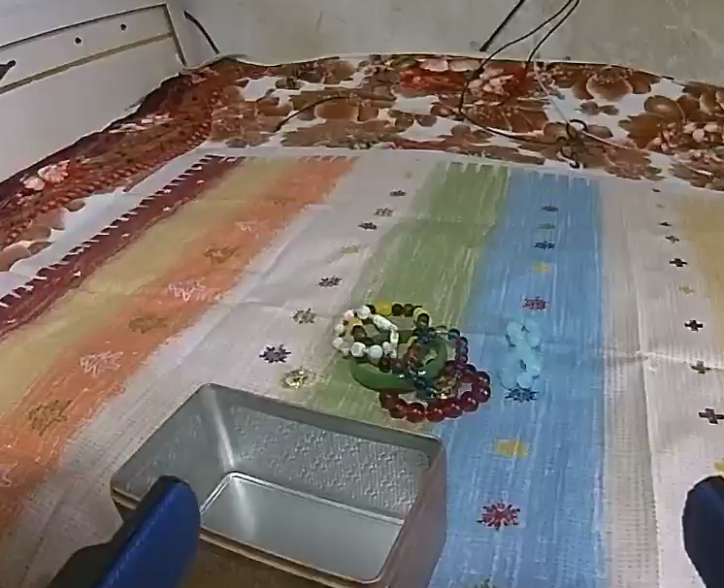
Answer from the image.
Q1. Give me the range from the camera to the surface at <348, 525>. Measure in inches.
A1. 12.3

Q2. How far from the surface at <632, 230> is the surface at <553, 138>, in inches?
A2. 15.0

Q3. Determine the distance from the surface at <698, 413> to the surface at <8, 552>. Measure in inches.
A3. 18.3

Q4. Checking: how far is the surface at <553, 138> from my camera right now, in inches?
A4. 37.2

